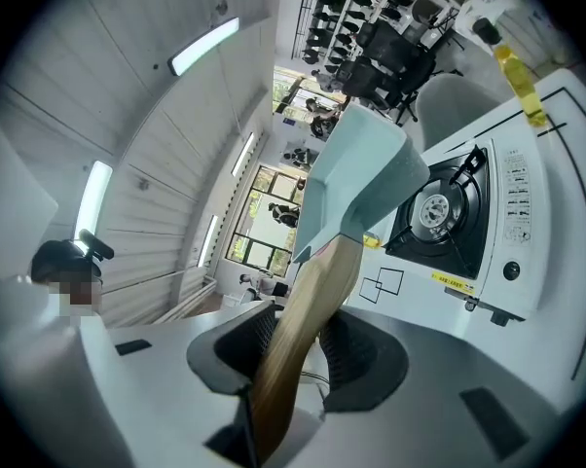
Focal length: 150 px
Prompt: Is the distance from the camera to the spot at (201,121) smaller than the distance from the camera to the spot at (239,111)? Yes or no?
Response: yes

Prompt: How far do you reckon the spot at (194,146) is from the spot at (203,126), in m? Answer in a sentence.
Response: Taking depth into account, the spot at (194,146) and the spot at (203,126) are 0.37 m apart.

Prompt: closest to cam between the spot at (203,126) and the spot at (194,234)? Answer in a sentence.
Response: Measured from the camera, the closer of the spot at (203,126) and the spot at (194,234) is the spot at (203,126).

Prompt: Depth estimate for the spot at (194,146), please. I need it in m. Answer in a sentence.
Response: The picture puts the spot at (194,146) at a depth of 1.92 m.

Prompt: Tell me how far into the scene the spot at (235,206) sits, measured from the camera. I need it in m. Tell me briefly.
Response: The spot at (235,206) is at a depth of 4.57 m.

